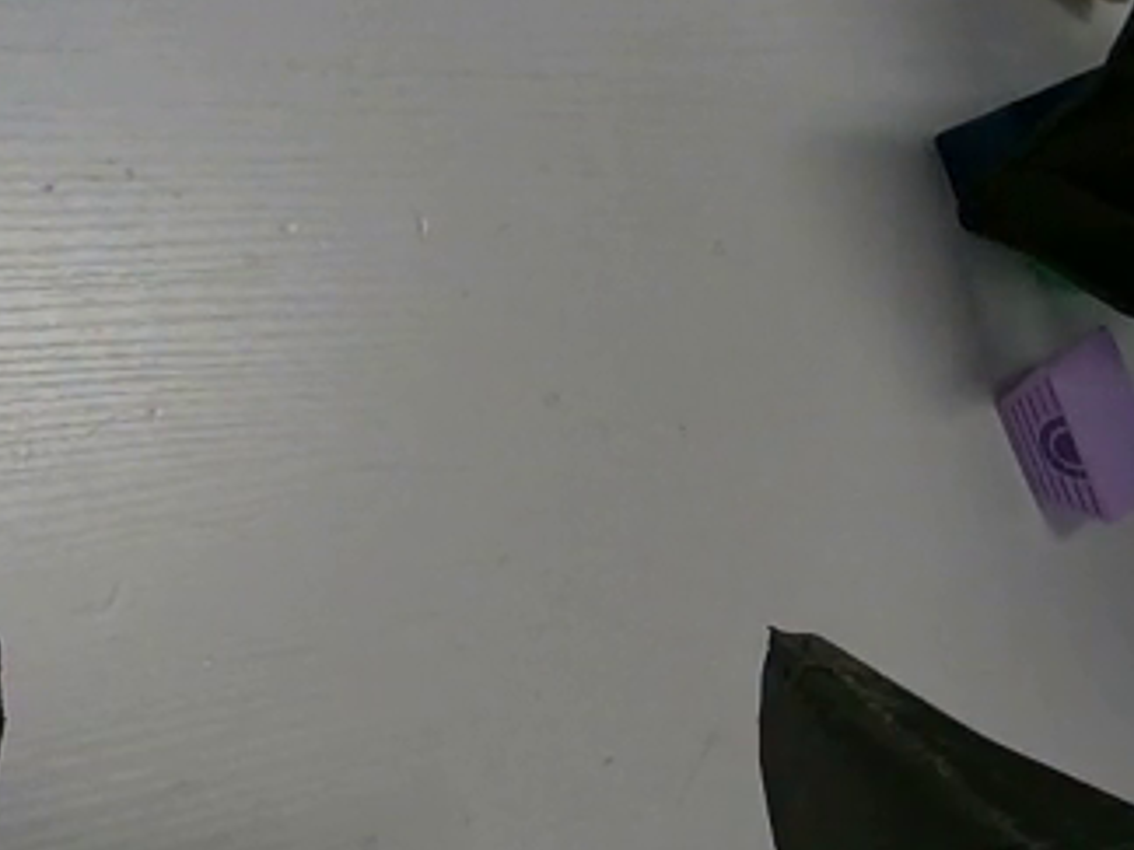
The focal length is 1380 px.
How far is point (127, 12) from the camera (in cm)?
31.6
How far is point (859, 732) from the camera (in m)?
0.12
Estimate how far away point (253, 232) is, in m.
0.33
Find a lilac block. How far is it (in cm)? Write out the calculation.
Pixel: (1090, 456)
Edge pixels: (1051, 361), (1118, 519)
Span in the image = √((1118 - 1051)² + (519 - 361)²) = 172 px
True span ≈ 5.1 cm
Depth = focal length · true span / span in the image = 1380 · 5.1 / 172 = 40.9 cm
